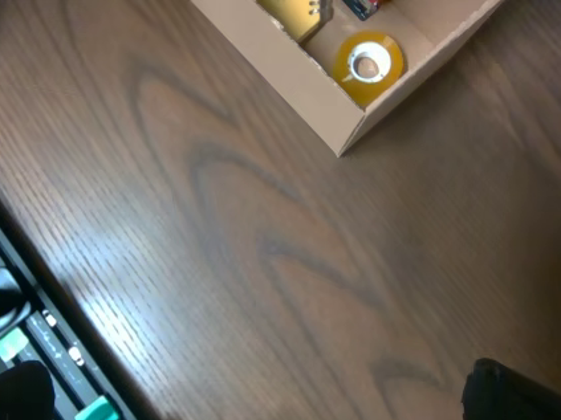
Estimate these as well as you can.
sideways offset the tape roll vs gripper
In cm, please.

Right 9.7cm.

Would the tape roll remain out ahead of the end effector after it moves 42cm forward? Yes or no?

No.

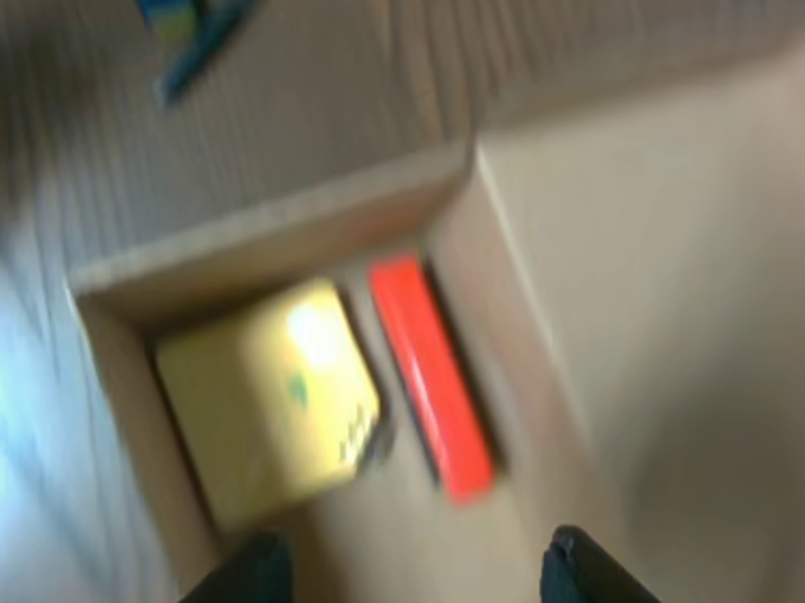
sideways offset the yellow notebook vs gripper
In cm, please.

Left 5.9cm.

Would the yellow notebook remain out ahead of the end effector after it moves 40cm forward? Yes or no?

No.

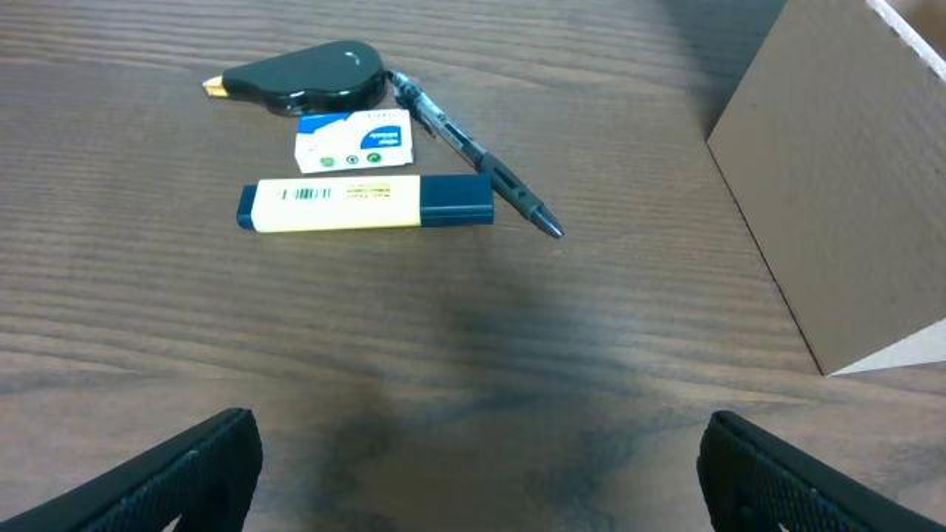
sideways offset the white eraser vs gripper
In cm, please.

Left 6.3cm.

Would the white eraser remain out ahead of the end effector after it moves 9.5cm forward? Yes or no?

Yes.

